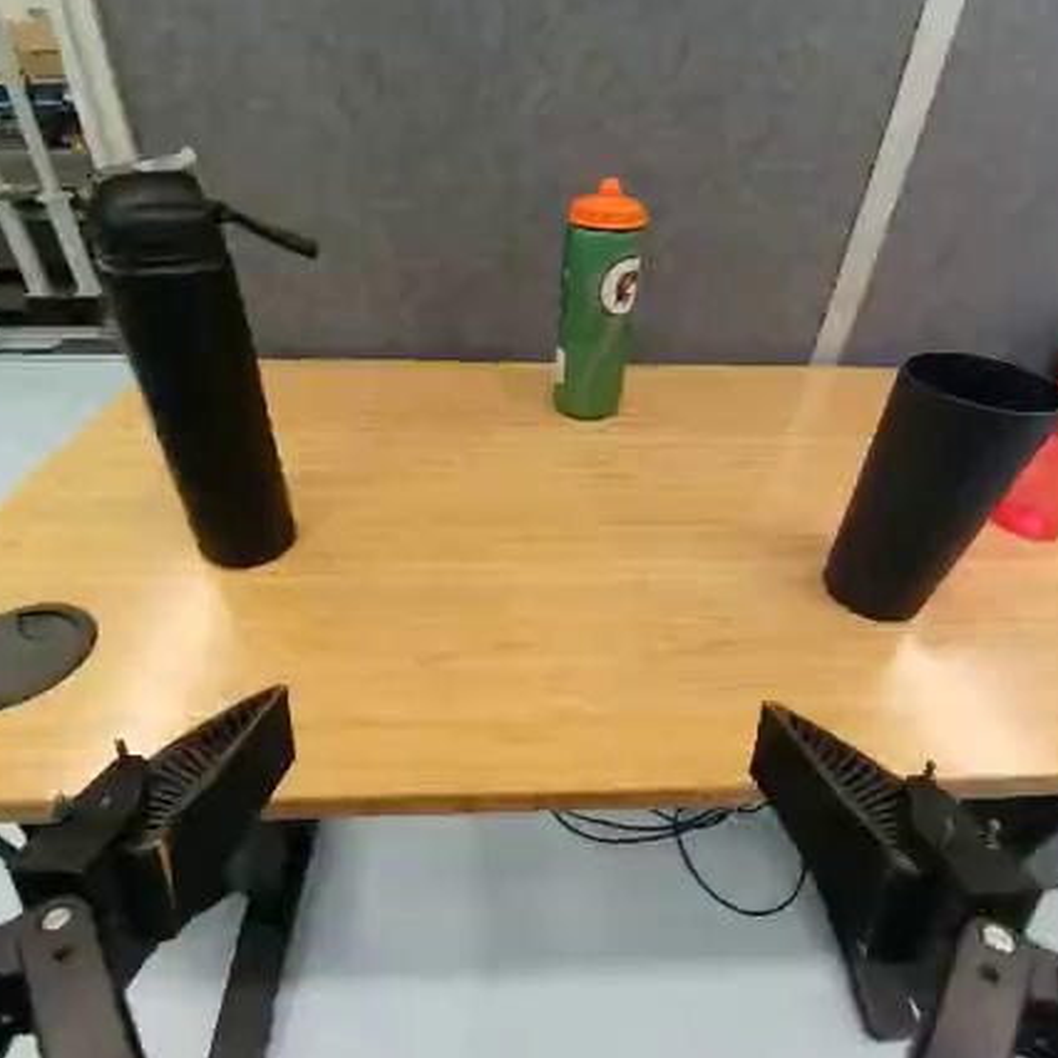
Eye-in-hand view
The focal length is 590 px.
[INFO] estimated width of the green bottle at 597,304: 7 centimeters
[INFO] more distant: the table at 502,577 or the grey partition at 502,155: the grey partition
